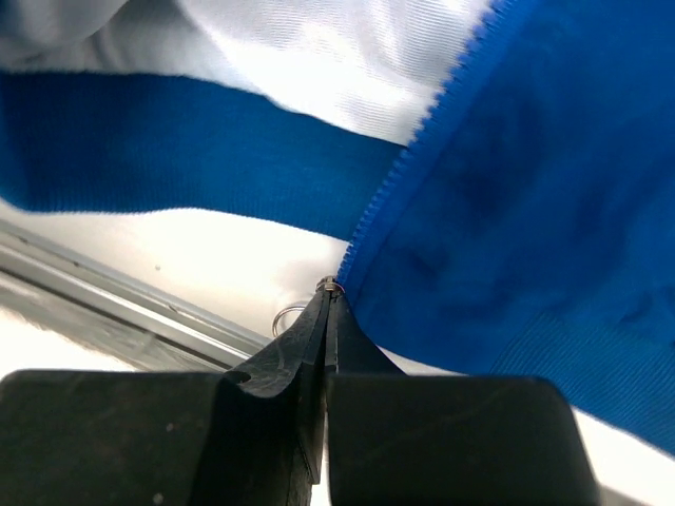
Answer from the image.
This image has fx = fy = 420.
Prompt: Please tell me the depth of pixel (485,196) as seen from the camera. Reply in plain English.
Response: The distance from the camera to pixel (485,196) is 13.1 cm.

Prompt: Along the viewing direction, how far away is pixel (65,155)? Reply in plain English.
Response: The scene depth at pixel (65,155) is 11.9 cm.

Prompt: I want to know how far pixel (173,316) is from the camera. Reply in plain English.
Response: The scene depth at pixel (173,316) is 16.9 cm.

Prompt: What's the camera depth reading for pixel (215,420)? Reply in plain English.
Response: Pixel (215,420) appears at a camera distance of 3.3 cm.

